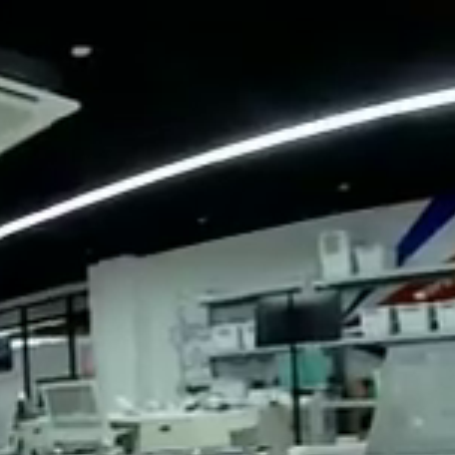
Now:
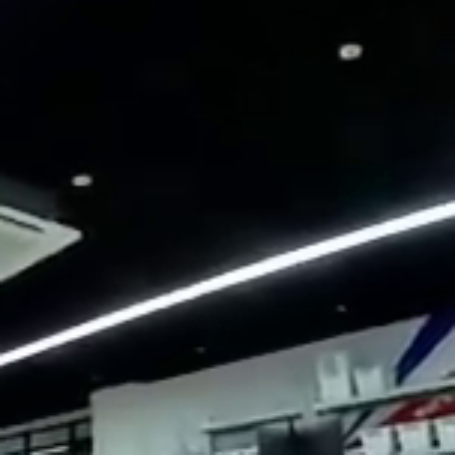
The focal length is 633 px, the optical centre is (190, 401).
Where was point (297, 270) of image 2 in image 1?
[301, 145]
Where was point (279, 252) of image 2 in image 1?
[283, 127]
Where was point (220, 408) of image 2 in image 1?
[218, 281]
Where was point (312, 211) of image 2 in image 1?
[318, 87]
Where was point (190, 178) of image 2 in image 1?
[193, 49]
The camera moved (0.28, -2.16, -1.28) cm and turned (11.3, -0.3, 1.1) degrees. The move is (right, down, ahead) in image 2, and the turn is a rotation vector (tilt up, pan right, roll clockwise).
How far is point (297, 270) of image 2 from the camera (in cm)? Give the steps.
In image 1: (301, 145)
Lens distortion: too large to triangulate
Depth by eye ~ 479.7 cm
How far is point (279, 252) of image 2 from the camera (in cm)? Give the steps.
In image 1: (283, 127)
Lens distortion: too large to triangulate
Depth by eye ~ 407.3 cm
